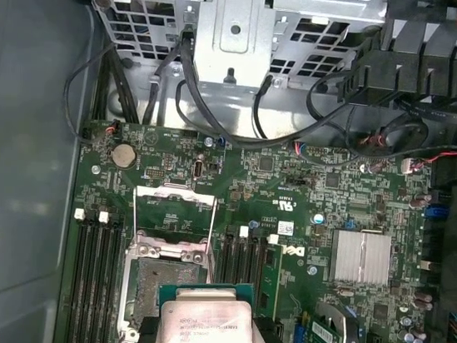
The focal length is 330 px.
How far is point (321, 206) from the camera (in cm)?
28.2
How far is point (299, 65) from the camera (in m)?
0.278
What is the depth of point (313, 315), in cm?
25.9
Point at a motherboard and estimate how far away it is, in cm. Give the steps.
Position in the image: (176, 207)
Edge pixels: (67, 238), (418, 279)
Size in the image = √((418 − 67)² + (279 − 238)²) = 353 px
Actual size ≈ 30.1 cm
Depth = focal length × actual size ÷ size in the image = 330 × 30.1 ÷ 353 = 28.1 cm
